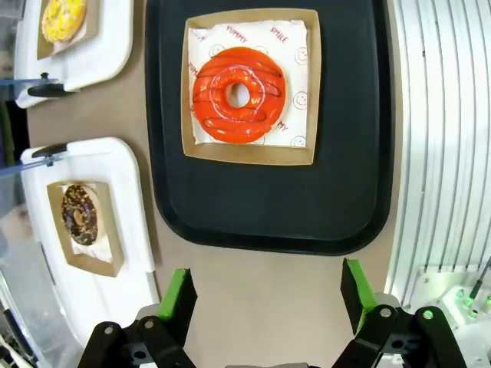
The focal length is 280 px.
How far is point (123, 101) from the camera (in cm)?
32.5
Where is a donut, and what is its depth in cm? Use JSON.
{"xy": [238, 65], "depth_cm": 23.8}
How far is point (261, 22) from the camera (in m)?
0.250
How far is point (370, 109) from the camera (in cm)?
24.9
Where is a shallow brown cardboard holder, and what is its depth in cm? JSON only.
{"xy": [241, 153], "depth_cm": 28.1}
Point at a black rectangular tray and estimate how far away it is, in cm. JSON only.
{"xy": [326, 207], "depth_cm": 28.6}
